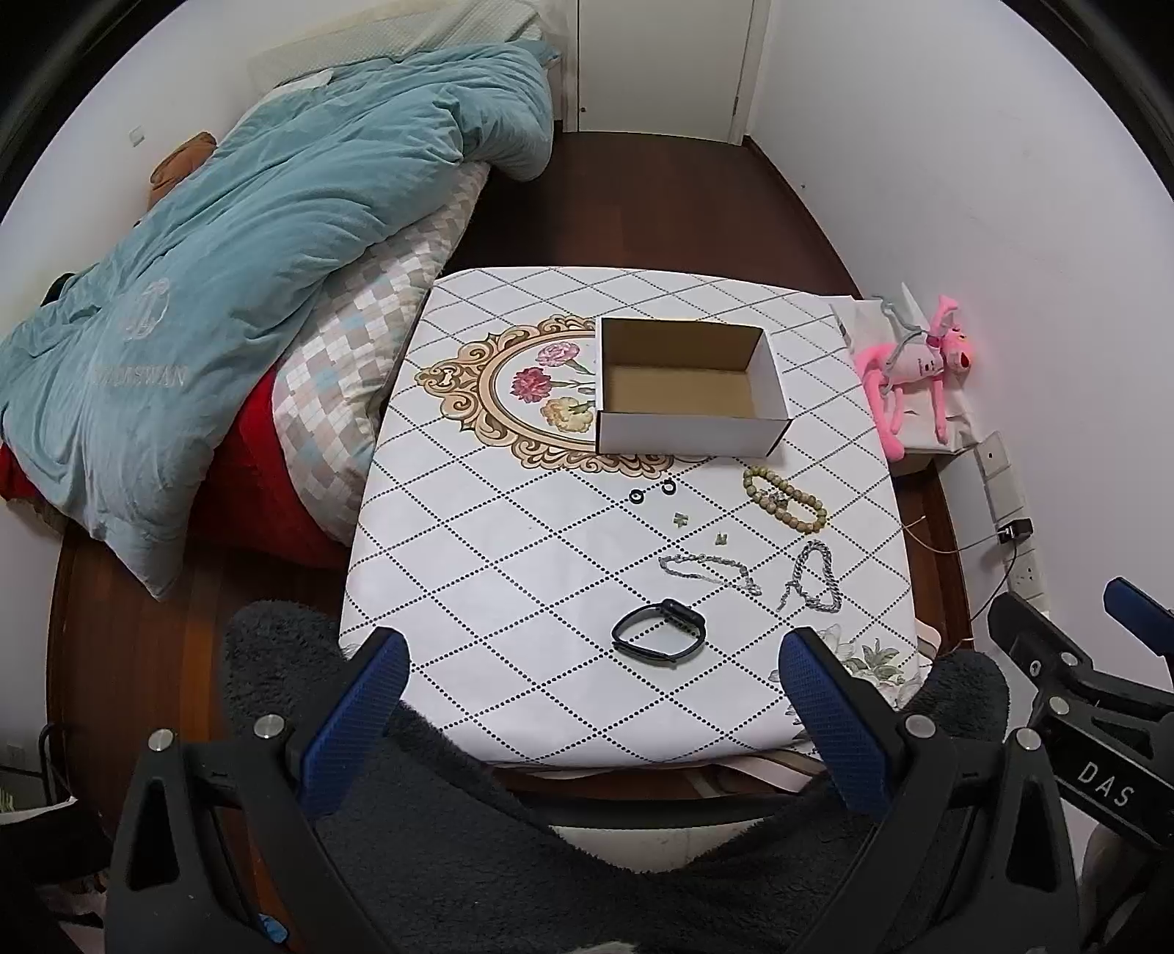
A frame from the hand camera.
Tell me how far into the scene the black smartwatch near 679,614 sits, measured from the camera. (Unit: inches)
14.3 in.
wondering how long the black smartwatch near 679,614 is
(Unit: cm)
7.9 cm.
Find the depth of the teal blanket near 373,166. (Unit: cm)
43.5 cm.
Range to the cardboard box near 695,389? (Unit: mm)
468 mm.
